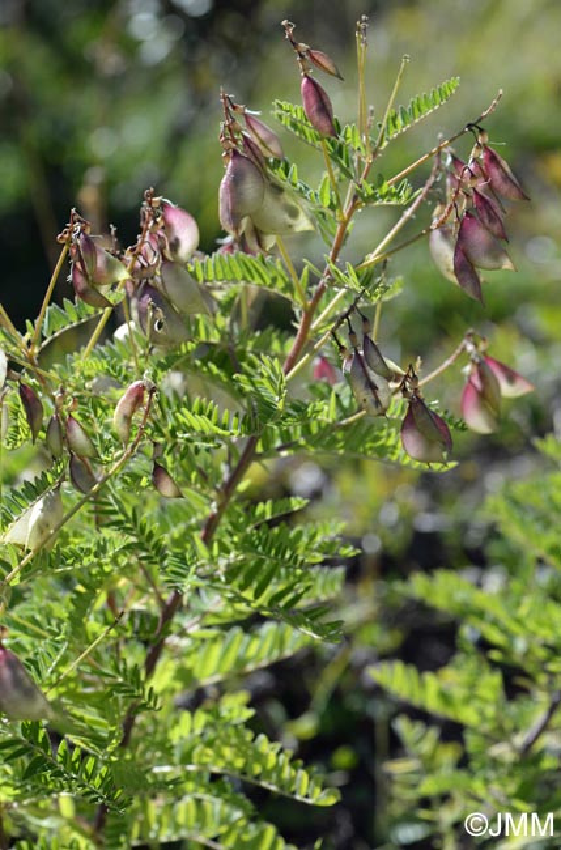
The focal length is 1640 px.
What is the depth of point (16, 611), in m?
0.586
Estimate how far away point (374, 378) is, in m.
0.506
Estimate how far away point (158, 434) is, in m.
0.527
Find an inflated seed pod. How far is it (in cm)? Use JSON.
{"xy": [128, 409], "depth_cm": 49.8}
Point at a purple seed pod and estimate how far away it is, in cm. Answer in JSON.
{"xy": [239, 192], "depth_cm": 50.6}
